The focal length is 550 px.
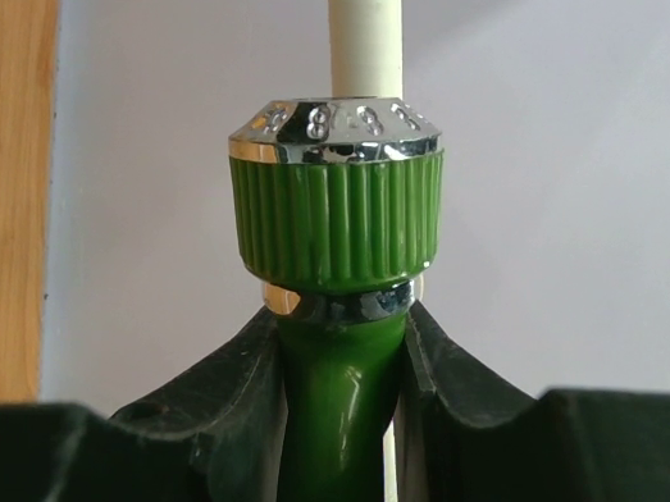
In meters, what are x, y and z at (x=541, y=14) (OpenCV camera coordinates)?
(0.257, -0.294, 0.673)

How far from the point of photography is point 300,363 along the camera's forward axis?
10.2cm

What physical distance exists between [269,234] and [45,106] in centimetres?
66.2

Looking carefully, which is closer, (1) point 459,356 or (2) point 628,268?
(1) point 459,356

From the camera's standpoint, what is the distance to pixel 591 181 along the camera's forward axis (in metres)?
0.645

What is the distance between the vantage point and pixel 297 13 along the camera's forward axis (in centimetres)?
68.8

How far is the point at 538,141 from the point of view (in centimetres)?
65.4

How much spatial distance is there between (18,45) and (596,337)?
72.0cm

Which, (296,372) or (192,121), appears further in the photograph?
(192,121)

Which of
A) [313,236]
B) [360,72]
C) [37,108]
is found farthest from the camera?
[37,108]

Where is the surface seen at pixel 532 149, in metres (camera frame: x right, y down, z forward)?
(0.237, -0.122, 0.654)

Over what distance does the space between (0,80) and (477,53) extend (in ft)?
1.757

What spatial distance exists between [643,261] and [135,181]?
61.2 cm

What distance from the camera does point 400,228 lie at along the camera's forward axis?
0.308 ft

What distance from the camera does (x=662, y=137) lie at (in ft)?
2.118

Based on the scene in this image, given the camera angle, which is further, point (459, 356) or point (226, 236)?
point (226, 236)

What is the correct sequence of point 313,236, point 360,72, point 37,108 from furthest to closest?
1. point 37,108
2. point 360,72
3. point 313,236

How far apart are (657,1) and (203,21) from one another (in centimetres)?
56.8

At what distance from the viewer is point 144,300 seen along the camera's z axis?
0.654m

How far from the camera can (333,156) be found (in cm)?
8.9

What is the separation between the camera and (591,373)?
0.620m

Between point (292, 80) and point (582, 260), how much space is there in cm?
40.9

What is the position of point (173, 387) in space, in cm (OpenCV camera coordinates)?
(-2.6, 2.2, 8.8)
